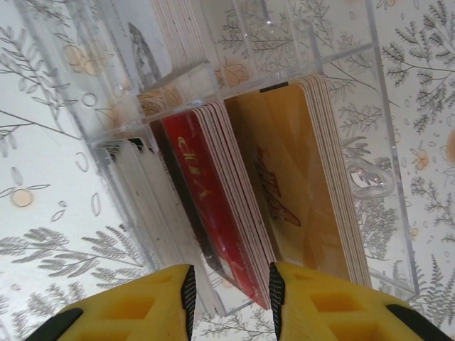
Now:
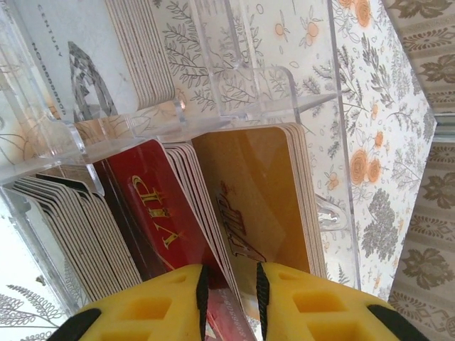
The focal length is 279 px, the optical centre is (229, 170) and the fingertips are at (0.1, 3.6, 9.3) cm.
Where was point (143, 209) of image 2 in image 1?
[186, 165]
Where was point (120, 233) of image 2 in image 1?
[171, 183]
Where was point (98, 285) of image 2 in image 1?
[153, 226]
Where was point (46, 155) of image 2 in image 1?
[124, 122]
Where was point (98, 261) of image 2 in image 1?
[151, 204]
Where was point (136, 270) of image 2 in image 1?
[186, 215]
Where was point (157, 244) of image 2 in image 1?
[194, 196]
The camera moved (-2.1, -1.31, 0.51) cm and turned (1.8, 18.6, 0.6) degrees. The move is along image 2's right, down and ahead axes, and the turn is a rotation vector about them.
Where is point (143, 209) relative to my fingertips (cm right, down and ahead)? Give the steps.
Match in image 1: (186, 165)
Lens distortion: small
Corrected for the turn = (186, 165) rotated by (-1.8, -18.6, -0.6) degrees = (85, 175)
Disparity in x = 85 - 143 = -58 px
Pixels from centre = 85 - 229 = -144 px
Depth = (focal length × move right - pixels from centre × move ahead) / disparity = (279 × (-2.1) - (-144) × 0.51) / (-58) = (-585.9 - (-73.44)) / (-58) = -512.46 / (-58) = 8.8 cm
Right of the camera = (x - centre x) × depth / focal length = (143 - 229) × 8.8 / 279 = -2.7 cm
Down from the camera = (y - centre y) × depth / focal length = (209 - 170) × 8.8 / 279 = 1.2 cm
From the fingertips = (right, down, depth) - fingertips = (-2.7, 1.2, 8.8) - (0.1, 3.6, 9.3) = (-2.8, -2.4, -0.5) cm
Between the fingers? no
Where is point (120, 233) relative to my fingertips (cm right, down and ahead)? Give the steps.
Match in image 1: (171, 183)
Lens distortion: small
Corrected for the turn = (171, 183) rotated by (-1.8, -18.6, -0.6) degrees = (66, 195)
Disparity in x = 66 - 120 = -54 px
Pixels from centre = 66 - 229 = -163 px
Depth = (focal length × move right - pixels from centre × move ahead) / disparity = (279 × (-2.1) - (-163) × 0.51) / (-54) = (-585.9 - (-83.13)) / (-54) = -502.77 / (-54) = 9.3 cm
Right of the camera = (x - centre x) × depth / focal length = (120 - 229) × 9.3 / 279 = -3.6 cm
Down from the camera = (y - centre y) × depth / focal length = (233 - 170) × 9.3 / 279 = 2.1 cm
From the fingertips = (right, down, depth) - fingertips = (-3.6, 2.1, 9.3) - (0.1, 3.6, 9.3) = (-3.7, -1.5, 0.0) cm
Between the fingers? maybe
